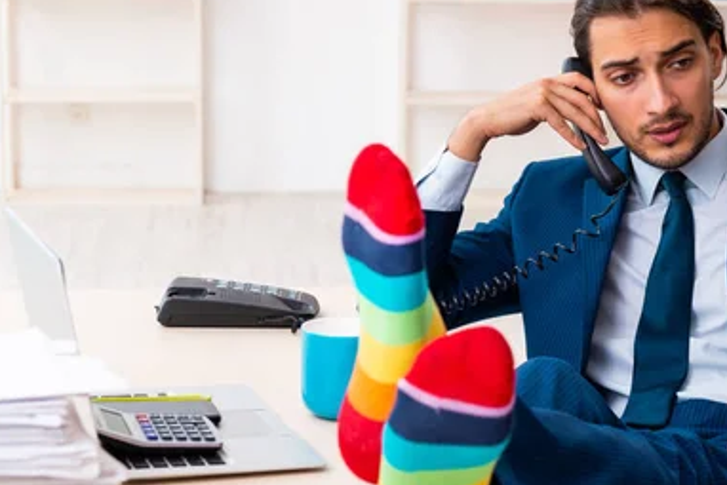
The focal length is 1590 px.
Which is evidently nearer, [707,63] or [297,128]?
[707,63]

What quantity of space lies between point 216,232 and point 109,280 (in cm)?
76

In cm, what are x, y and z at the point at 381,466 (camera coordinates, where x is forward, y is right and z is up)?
(107, 1, -15)

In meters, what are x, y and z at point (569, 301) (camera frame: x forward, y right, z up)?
(1.73, 0.23, -0.06)

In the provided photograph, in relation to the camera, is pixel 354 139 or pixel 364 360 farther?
pixel 354 139

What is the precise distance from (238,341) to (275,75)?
4.27 meters

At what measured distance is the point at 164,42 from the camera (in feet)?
19.6

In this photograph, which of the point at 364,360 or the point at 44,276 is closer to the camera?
the point at 364,360

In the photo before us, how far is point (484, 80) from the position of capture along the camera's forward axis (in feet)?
20.0

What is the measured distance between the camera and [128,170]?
19.9ft

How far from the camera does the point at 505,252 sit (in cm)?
186

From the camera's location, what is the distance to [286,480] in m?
1.33

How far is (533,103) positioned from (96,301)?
615 mm

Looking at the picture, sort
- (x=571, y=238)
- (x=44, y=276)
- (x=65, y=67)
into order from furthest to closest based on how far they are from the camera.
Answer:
(x=65, y=67) → (x=571, y=238) → (x=44, y=276)

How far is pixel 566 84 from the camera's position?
1731 millimetres

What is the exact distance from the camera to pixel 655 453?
51.4 inches

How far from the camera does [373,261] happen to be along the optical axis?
1.15 m

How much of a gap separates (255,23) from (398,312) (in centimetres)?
490

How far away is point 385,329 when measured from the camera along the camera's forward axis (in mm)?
1168

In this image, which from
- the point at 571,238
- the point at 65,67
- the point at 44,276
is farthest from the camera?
the point at 65,67

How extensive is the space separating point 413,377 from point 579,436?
24 centimetres

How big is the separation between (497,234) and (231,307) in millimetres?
322

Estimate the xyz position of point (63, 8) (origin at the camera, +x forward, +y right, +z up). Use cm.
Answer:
(592, -111, 87)
